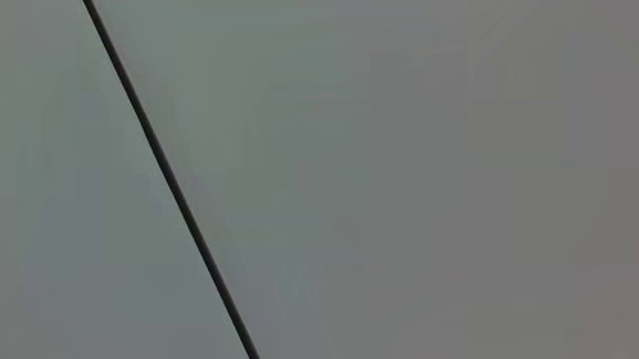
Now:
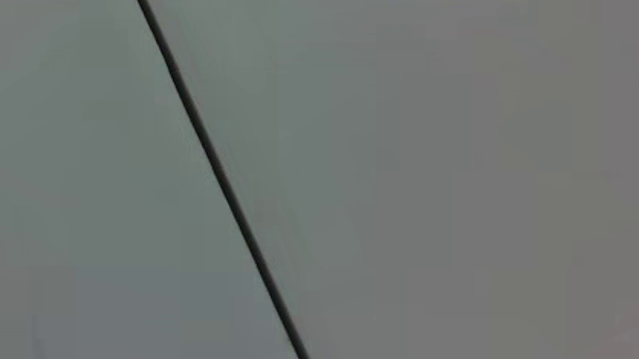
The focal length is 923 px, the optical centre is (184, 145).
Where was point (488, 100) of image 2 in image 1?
[431, 156]
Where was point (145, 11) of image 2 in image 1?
[123, 82]
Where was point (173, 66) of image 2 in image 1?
[148, 131]
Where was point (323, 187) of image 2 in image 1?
[285, 237]
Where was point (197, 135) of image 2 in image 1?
[171, 192]
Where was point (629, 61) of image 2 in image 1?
[556, 119]
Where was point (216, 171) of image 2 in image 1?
[188, 225]
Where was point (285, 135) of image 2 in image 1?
[250, 191]
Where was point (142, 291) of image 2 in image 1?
[124, 335]
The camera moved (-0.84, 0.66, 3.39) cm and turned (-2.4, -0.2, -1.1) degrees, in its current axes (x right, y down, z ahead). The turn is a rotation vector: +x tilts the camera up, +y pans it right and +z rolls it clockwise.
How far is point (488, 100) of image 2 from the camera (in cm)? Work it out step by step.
Match in image 1: (431, 156)
Lens distortion: small
Without the rotation = (431, 156) rotated by (2.4, 0.2, 1.1) degrees = (435, 122)
Parallax in x = 435 - 488 = -53 px
Pixels from centre = 435 - 184 = 251 px
Depth = (focal length × move right - pixels from centre × move ahead) / parallax = (923 × (-0.84) - 251 × 3.39) / (-53) = (-775.32 - 850.89) / (-53) = -1626.21 / (-53) = 30.7 cm
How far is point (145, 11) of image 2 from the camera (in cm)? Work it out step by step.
Match in image 1: (123, 82)
Lens distortion: small
Without the rotation = (123, 82) rotated by (2.4, 0.2, 1.1) degrees = (128, 42)
Parallax in y = 42 - 11 = 31 px
Pixels from centre = 42 - 145 = -103 px
Depth = (focal length × move down - pixels from centre × move ahead) / parallax = (923 × 0.66 - (-103) × 3.39) / 31 = (609.18 - (-349.17)) / 31 = 958.35 / 31 = 30.9 cm
